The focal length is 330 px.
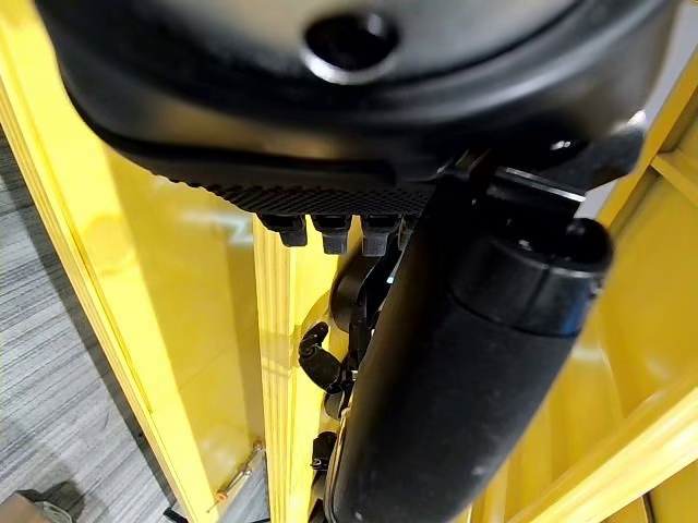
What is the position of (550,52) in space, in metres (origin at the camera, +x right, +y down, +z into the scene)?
(0.022, -0.026, 0.040)

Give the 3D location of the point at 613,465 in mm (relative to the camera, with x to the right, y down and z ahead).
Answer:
(240, 185, 315)

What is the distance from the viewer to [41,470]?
2.427ft

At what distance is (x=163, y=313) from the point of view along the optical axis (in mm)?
730

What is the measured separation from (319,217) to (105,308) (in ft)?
2.246

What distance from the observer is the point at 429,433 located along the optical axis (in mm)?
68

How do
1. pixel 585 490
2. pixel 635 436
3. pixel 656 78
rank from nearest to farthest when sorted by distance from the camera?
pixel 656 78 → pixel 635 436 → pixel 585 490

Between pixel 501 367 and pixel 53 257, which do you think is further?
pixel 53 257

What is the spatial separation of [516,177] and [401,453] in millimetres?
61

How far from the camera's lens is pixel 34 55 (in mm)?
424

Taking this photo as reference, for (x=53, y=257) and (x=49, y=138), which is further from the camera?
(x=53, y=257)

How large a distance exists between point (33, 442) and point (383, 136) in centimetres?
105.1

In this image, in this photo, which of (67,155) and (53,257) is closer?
(67,155)

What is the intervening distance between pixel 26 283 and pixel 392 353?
835 mm

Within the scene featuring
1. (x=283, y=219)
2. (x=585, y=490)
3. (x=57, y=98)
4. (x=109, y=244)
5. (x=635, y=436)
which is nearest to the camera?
(x=283, y=219)

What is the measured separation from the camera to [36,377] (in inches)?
26.65

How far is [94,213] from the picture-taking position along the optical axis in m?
0.553

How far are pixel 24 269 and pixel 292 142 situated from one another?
82.0 cm

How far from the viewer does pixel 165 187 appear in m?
0.638

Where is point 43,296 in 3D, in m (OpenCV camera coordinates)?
(-0.626, 0.046, 0.642)

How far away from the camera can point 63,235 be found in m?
0.542

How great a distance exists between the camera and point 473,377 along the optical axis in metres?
0.060

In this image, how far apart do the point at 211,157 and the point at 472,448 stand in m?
0.074
